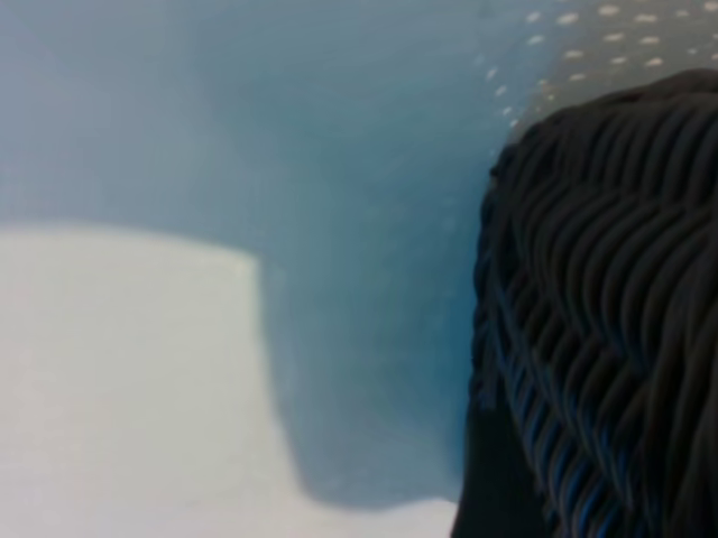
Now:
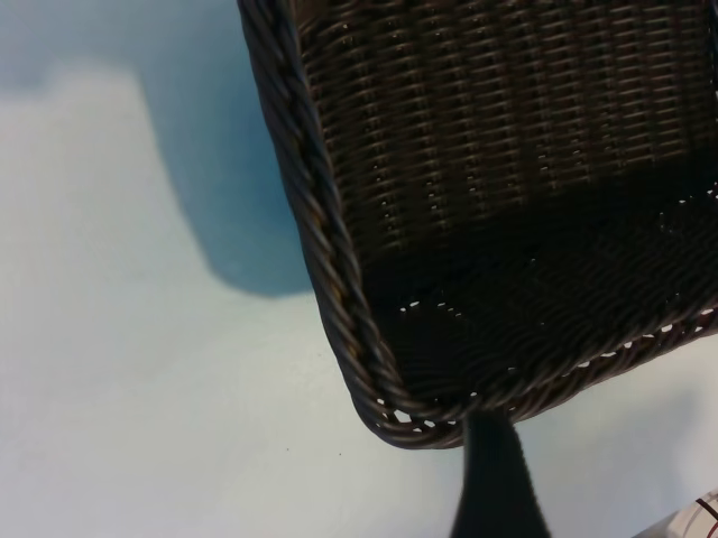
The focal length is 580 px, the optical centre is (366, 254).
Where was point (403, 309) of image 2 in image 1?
out of view
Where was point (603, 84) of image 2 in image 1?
out of view
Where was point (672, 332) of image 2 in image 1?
out of view
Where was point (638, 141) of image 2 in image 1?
out of view
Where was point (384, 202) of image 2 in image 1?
out of view
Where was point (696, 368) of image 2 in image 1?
out of view
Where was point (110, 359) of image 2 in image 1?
out of view
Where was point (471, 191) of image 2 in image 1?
out of view
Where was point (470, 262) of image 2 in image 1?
out of view
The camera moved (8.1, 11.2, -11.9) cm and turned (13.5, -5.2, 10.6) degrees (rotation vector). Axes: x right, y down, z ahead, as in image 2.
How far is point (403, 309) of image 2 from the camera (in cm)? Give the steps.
Match in image 1: out of view, so can't triangulate
Depth by eye ≈ 21.4 cm
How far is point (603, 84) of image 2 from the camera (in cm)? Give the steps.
Match in image 1: out of view, so can't triangulate
Depth by eye ≈ 22.7 cm
